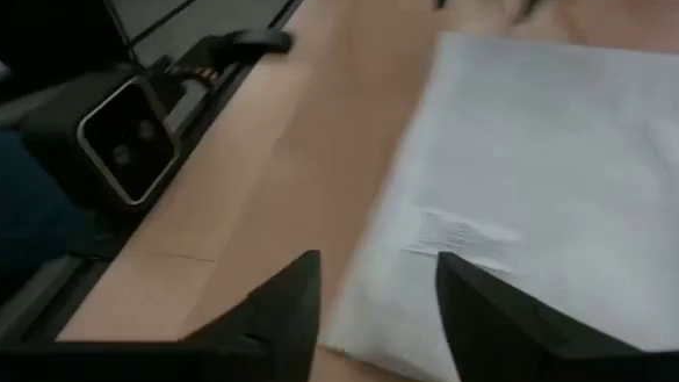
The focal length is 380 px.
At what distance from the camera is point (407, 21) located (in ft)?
1.04

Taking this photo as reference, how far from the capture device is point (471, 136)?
205mm

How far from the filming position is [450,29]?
301mm

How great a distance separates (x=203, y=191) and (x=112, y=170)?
0.04 metres

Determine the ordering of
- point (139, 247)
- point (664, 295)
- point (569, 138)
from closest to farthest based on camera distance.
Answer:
point (664, 295) → point (139, 247) → point (569, 138)

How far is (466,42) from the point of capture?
0.28 metres

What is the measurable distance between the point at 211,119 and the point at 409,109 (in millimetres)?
120

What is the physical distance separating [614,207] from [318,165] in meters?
0.14

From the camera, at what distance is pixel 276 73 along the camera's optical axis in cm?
26.8

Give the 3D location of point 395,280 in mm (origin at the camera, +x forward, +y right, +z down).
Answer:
(146, 22, 35)

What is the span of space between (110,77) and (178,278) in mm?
88

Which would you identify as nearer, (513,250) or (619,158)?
(513,250)

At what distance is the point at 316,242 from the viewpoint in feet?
0.53

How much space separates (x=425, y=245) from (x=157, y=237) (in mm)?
118

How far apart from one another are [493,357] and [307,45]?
0.27m

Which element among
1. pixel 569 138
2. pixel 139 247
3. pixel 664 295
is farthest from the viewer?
pixel 569 138

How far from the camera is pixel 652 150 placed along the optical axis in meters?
0.19

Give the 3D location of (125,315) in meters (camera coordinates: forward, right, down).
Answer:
(0.143, -0.081, 0.047)

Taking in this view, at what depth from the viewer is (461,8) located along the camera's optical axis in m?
0.33

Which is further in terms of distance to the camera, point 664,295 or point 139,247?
point 139,247

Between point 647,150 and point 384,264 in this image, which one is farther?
point 647,150

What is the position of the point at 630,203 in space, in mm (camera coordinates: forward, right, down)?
(165, 131, 6)

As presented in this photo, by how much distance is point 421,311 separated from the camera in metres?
0.14
